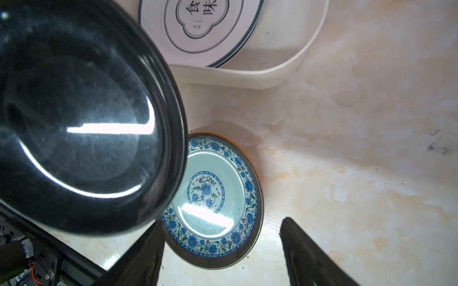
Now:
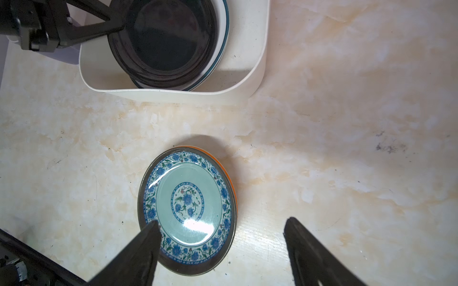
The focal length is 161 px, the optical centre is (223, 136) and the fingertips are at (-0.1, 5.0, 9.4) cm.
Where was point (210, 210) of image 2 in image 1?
[231, 203]
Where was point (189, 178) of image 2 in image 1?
[209, 167]
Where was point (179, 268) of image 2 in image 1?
[196, 260]
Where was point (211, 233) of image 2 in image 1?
[231, 227]
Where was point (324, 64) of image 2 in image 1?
[374, 48]
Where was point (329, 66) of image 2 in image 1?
[380, 50]
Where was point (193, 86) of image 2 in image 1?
[219, 63]
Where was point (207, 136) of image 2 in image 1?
[230, 122]
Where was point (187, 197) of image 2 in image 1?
[205, 187]
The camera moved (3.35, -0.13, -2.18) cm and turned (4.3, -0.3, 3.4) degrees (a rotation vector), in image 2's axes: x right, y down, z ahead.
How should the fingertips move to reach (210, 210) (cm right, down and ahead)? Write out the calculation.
Same point in image 1: (231, 203)
Lens distortion: small
Without the rotation = (231, 203) rotated by (-4.3, 0.3, -3.4) degrees = (237, 217)
Parallax in x = 237 - 210 = 27 px
Pixels from centre = 237 - 223 = 14 px
Depth = (focal length * move right - pixels from centre * move ahead) / parallax = (161 * 3.35 - 14 * (-2.18)) / 27 = (539.35 - (-30.52)) / 27 = 569.87 / 27 = 21.1 cm
Right of the camera ~ -1.7 cm
Down from the camera ~ 9.1 cm
From the fingertips = (right, down, depth) - fingertips = (-1.7, 9.1, 21.1) - (-0.1, 5.0, 9.4) = (-1.6, 4.1, 11.7) cm
Is that point where the fingertips would close? no
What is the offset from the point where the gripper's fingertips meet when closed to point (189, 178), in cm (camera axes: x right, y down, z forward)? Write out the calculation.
Same point in image 1: (209, 167)
Lens distortion: small
Without the rotation = (209, 167) rotated by (-4.3, 0.3, -3.4) degrees = (212, 180)
Parallax in x = 212 - 189 = 23 px
Pixels from centre = 212 - 223 = -11 px
Depth = (focal length * move right - pixels from centre * move ahead) / parallax = (161 * 3.35 - (-11) * (-2.18)) / 23 = (539.35 - 23.98) / 23 = 515.37 / 23 = 22.4 cm
Right of the camera ~ -4.7 cm
Down from the camera ~ 5.5 cm
From the fingertips = (right, down, depth) - fingertips = (-4.7, 5.5, 22.4) - (-0.1, 5.0, 9.4) = (-4.6, 0.5, 13.0) cm
Is that point where the fingertips would close? no
